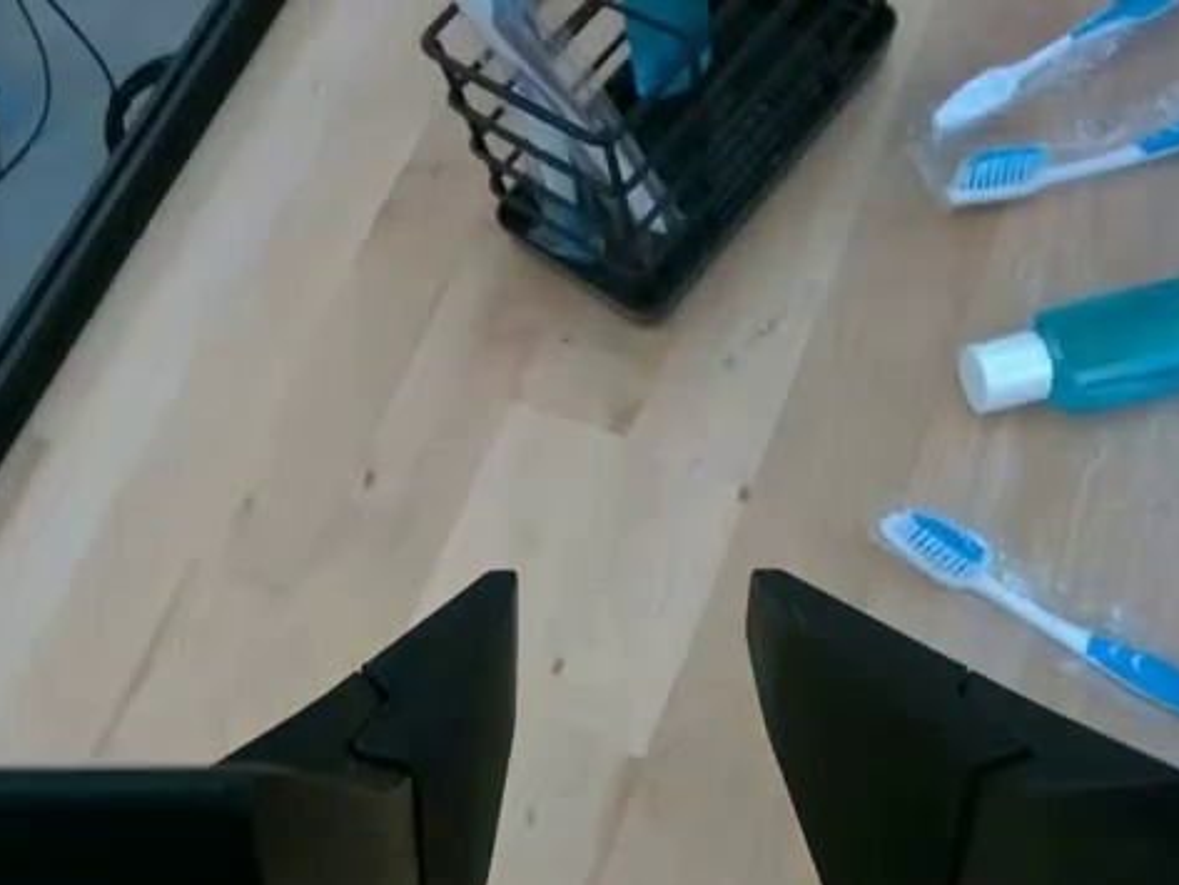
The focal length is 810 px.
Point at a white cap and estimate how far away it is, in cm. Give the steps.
Location: (1005, 365)
Edges: (998, 340), (1015, 405)
Size in pixels = sqrt((1015 - 998)**2 + (405 - 340)**2) = 67 px
Physical size ~ 2.1 cm
Distance from the camera = focal length * physical size / size in pixels = 810 * 2.1 / 67 = 25.4 cm
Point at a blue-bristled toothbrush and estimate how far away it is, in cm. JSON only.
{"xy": [1005, 173], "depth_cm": 27.6}
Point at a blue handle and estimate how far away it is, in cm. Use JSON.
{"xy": [1150, 674], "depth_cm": 22.5}
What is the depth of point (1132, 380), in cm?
24.1
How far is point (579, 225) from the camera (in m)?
0.275
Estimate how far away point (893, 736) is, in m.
0.069
